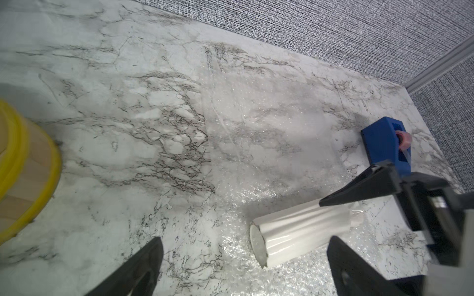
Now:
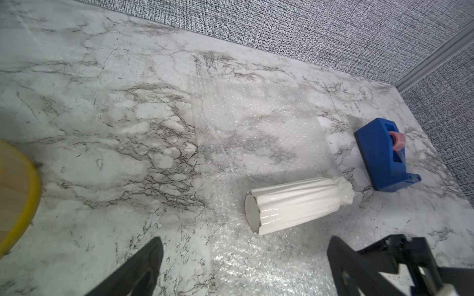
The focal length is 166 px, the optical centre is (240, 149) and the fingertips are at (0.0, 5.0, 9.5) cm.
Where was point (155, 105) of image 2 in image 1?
[167, 94]
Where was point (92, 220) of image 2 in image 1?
[108, 197]
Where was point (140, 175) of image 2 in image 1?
[152, 159]
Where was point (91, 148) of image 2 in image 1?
[107, 131]
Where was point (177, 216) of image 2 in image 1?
[186, 199]
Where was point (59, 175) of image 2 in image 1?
[78, 154]
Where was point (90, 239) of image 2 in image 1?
[106, 214]
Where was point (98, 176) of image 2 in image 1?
[113, 157]
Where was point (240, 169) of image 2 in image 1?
[247, 160]
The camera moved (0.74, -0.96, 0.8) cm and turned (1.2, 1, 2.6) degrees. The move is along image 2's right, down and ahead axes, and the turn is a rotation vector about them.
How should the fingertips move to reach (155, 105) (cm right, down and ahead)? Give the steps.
Same point in image 1: (167, 94)
Lens distortion: small
With the camera's turn undone = (167, 94) rotated by (-1.2, -1, -2.6) degrees = (162, 101)
Disparity in x = 162 - 155 = 7 px, too small to triangulate
Depth by eye ≈ 28.1 cm
Right of the camera ≈ -14.5 cm
Down from the camera ≈ -6.9 cm
From the fingertips = (right, down, depth) - fingertips = (-14.5, -6.9, 28.1) - (0.0, 5.0, 9.5) = (-14.5, -11.9, 18.6) cm
Between the fingers? no
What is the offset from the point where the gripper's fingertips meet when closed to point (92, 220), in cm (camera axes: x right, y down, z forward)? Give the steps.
Same point in image 1: (108, 197)
Lens distortion: small, but non-square pixels can throw off triangulation
Depth by eye ≈ 19.4 cm
Right of the camera ≈ -17.4 cm
Down from the camera ≈ 7.8 cm
From the fingertips = (right, down, depth) - fingertips = (-17.4, 7.8, 19.4) - (0.0, 5.0, 9.5) = (-17.4, 2.8, 9.9) cm
Between the fingers? no
